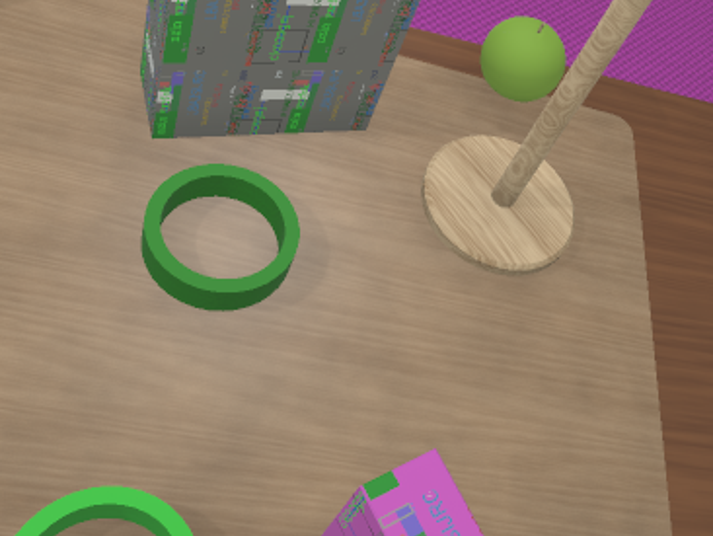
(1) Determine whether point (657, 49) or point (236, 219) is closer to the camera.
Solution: point (236, 219)
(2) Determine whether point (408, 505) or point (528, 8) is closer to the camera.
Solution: point (408, 505)
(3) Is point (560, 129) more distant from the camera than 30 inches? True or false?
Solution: false
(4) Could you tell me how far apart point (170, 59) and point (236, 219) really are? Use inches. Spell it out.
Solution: four inches
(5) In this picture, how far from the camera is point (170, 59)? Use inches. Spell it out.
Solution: twenty-three inches
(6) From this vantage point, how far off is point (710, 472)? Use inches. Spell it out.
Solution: twenty-five inches
